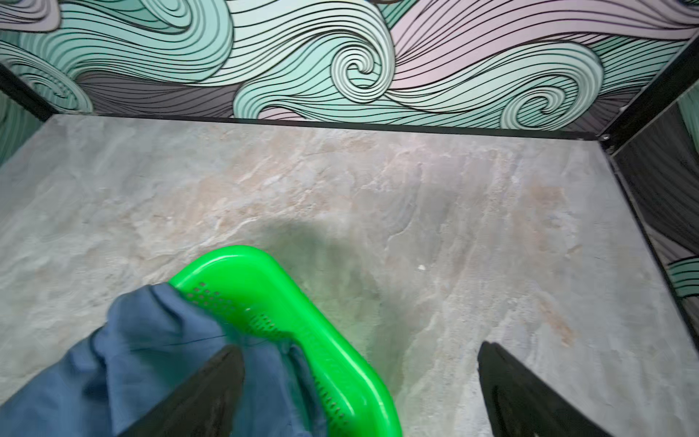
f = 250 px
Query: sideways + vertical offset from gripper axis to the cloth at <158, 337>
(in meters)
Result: left 0.173, then down 0.096
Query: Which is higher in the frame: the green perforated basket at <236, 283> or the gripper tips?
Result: the green perforated basket at <236, 283>
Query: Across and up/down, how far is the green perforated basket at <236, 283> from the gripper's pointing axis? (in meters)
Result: left 0.133, then down 0.095
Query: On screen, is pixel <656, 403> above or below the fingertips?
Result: below
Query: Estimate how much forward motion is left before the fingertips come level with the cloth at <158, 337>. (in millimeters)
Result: 83
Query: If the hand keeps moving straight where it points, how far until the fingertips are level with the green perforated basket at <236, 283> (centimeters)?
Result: 14.8
